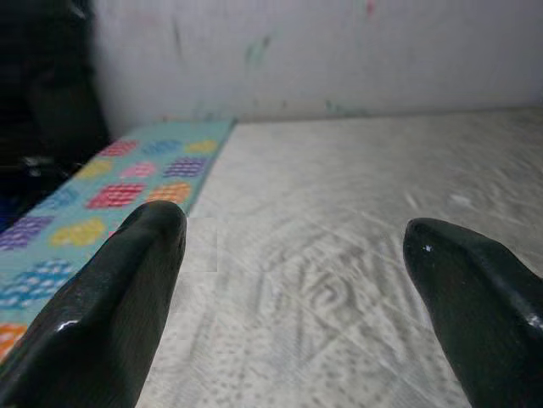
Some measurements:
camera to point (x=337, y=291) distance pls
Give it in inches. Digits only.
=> 23
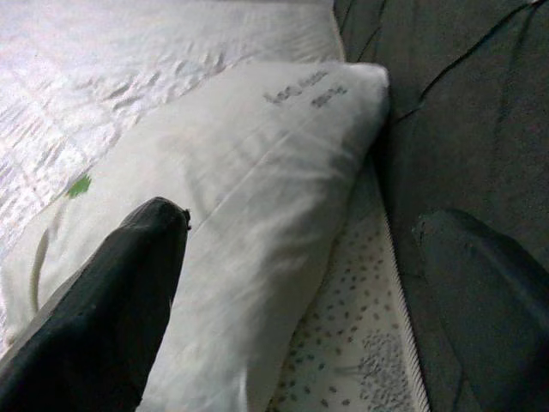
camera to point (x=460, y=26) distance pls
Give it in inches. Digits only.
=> 13
